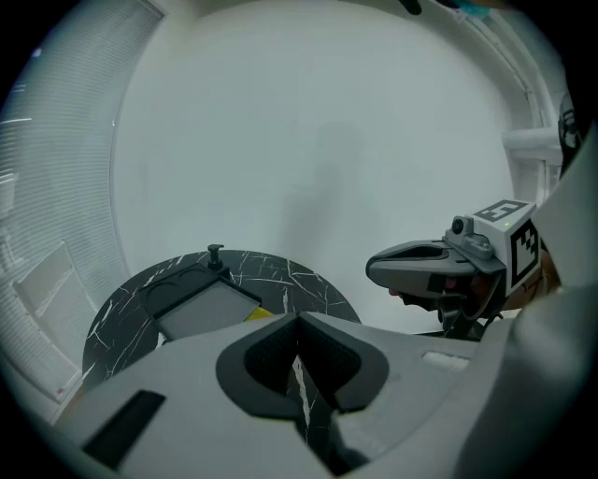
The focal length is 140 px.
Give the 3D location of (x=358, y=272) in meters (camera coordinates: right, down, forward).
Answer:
(0.329, 0.186, 0.744)

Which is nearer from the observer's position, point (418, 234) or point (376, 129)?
point (376, 129)

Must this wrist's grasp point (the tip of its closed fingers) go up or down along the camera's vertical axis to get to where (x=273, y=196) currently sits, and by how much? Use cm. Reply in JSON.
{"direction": "up", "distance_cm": 26.2}

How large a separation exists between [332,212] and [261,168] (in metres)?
0.41

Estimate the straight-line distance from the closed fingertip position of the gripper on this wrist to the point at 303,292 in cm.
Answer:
38.4

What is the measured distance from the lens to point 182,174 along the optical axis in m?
0.63

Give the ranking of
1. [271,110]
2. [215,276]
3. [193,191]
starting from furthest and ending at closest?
[193,191] → [271,110] → [215,276]

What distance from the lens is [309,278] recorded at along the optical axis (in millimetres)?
555

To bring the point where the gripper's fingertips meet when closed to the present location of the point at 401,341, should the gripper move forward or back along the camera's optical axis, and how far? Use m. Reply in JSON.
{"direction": "back", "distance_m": 0.059}

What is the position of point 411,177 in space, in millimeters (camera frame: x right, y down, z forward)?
(586, -325, 587)

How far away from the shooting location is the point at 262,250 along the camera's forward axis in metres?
0.74

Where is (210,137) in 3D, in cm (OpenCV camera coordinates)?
(-46.6, -53.5, 57.5)

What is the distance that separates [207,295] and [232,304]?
7.3 cm

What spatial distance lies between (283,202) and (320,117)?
0.45 meters

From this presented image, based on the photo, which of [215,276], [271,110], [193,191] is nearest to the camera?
[215,276]

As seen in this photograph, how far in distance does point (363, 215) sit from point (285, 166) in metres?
0.45

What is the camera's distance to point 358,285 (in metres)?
0.76

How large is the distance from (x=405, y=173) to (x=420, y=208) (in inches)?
8.18

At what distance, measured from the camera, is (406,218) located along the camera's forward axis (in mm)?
651

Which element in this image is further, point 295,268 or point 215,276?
point 295,268

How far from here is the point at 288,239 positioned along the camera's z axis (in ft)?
2.37

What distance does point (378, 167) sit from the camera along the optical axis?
59.4cm

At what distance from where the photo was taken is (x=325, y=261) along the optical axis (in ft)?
2.43

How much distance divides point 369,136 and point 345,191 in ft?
1.00

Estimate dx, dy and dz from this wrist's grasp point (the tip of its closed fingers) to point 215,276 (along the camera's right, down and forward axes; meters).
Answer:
(-0.245, 0.051, 0.247)

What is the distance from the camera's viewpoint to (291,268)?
0.61 metres

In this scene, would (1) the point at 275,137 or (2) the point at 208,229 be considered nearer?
(1) the point at 275,137
